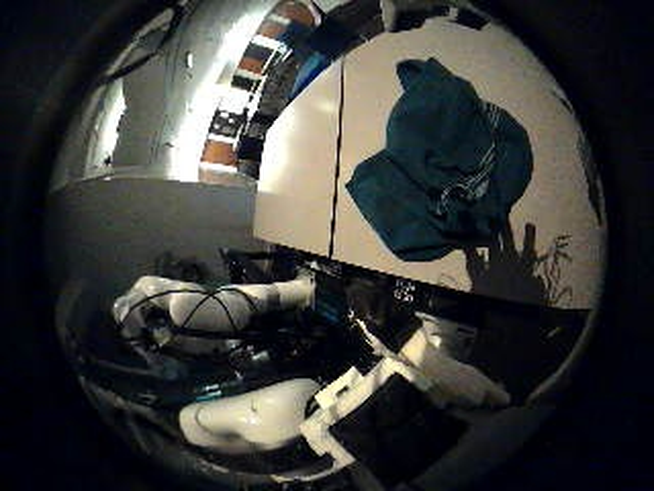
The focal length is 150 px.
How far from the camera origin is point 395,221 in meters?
0.238

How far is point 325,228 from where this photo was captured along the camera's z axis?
43.3 cm

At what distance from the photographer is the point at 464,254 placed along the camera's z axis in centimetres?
18.0

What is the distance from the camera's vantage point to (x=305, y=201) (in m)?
0.532

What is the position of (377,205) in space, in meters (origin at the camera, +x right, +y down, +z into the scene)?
(0.098, -0.068, 0.275)

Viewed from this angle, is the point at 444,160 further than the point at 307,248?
No

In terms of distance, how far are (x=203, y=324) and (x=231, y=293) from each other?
0.121m

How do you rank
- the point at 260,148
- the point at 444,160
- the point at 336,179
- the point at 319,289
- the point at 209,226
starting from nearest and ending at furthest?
1. the point at 444,160
2. the point at 336,179
3. the point at 319,289
4. the point at 209,226
5. the point at 260,148

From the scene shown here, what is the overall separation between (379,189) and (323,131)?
1.137 feet

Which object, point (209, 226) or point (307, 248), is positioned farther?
point (209, 226)

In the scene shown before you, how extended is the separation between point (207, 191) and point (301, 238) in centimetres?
177.6

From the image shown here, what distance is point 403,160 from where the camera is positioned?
0.708 ft

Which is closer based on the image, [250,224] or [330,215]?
[330,215]

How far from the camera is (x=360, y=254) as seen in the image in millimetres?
339

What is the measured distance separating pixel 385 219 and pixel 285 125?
0.890 m

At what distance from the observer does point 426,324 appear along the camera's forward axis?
246 millimetres

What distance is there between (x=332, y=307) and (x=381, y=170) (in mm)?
423

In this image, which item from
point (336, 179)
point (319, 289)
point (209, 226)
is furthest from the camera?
point (209, 226)

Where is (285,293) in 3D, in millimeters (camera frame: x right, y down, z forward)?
(-133, 174, 501)

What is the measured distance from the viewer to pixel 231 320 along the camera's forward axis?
0.296 metres

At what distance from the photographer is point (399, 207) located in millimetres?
233

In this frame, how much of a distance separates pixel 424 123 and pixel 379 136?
0.416 feet

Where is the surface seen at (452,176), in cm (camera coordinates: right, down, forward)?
(18.6, -9.4, 17.2)
